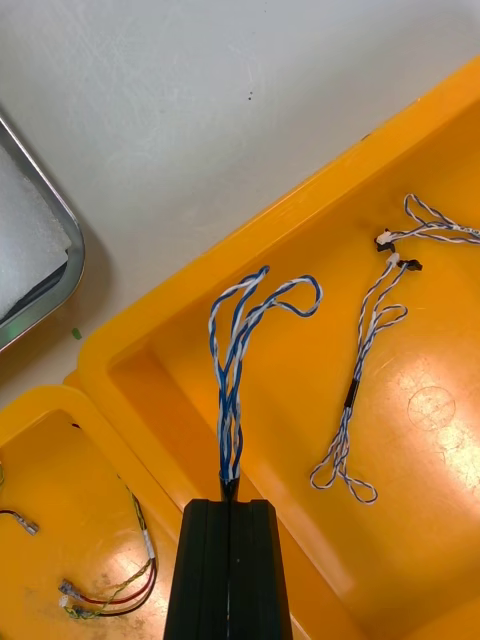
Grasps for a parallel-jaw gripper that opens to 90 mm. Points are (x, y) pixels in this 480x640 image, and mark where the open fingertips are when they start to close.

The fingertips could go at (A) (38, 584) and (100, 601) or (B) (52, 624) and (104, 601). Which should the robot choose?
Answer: A

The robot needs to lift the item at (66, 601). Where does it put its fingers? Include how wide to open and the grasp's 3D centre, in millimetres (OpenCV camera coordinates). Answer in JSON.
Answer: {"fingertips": [[43, 600], [95, 592]], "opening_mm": 42, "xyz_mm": [-125, 213, 300]}

